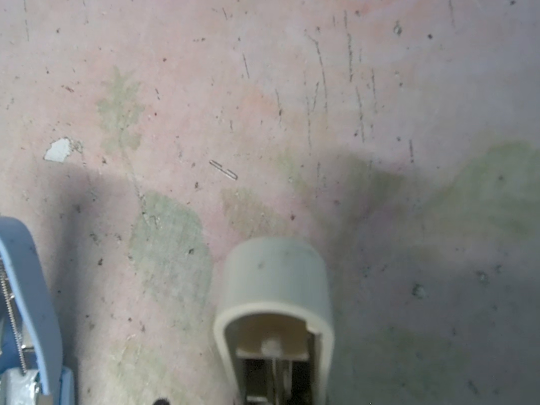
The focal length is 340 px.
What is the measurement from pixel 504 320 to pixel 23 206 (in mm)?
181

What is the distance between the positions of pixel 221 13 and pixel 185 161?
0.059 metres

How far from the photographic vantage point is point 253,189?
0.128m

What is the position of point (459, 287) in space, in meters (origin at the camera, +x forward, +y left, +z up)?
(0.120, -0.061, -0.026)

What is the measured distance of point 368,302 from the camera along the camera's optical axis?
12.0 cm

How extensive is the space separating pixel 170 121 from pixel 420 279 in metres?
0.105

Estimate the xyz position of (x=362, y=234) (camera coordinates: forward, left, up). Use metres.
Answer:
(0.124, -0.031, -0.011)

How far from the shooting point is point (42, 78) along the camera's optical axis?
13.9 centimetres

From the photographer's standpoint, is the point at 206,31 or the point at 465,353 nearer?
the point at 465,353

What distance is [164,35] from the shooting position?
0.140 m

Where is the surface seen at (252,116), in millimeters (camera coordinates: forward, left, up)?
(133, 7, 30)

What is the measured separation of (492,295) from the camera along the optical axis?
12.0 cm

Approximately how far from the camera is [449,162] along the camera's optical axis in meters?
0.127

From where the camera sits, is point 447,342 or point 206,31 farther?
point 206,31

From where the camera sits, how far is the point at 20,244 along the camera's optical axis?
95 millimetres

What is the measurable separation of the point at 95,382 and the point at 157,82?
0.114 m

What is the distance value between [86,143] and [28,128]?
2.9 cm

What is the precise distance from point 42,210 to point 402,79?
14.8 centimetres

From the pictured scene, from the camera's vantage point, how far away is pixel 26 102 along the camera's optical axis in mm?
138

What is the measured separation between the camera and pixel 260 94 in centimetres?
13.4
